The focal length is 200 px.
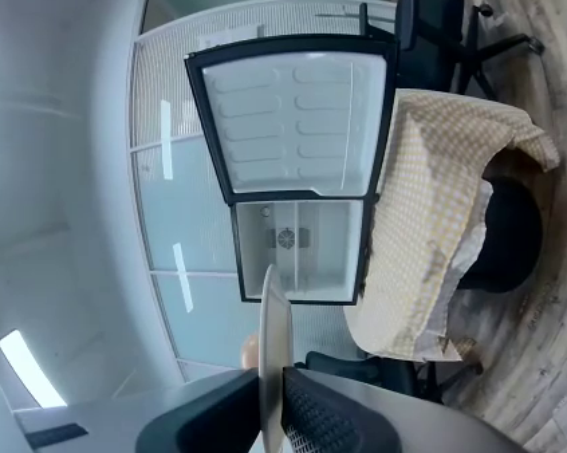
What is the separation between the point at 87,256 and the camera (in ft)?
5.576

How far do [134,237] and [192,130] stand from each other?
3.528 ft

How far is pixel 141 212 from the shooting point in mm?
1574

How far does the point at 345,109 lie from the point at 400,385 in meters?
1.174

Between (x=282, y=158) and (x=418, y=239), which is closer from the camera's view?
(x=418, y=239)

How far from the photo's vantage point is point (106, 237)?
164.5cm

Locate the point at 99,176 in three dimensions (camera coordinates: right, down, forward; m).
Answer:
(-1.743, -0.575, 1.560)

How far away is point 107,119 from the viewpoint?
1.475 meters

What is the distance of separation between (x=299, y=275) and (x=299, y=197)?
434 mm

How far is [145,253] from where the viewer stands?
5.292ft

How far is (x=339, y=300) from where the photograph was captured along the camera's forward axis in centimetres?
71.7

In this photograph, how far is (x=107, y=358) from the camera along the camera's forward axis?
1728 millimetres

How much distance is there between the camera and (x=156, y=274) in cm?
164.8

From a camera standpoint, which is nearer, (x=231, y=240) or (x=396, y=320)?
(x=396, y=320)

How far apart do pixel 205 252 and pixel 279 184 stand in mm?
1205

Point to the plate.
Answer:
(275, 365)

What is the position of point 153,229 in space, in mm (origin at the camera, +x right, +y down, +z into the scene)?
(-1130, -8, 1591)

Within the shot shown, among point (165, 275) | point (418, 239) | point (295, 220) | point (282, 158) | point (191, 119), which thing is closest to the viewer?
point (418, 239)
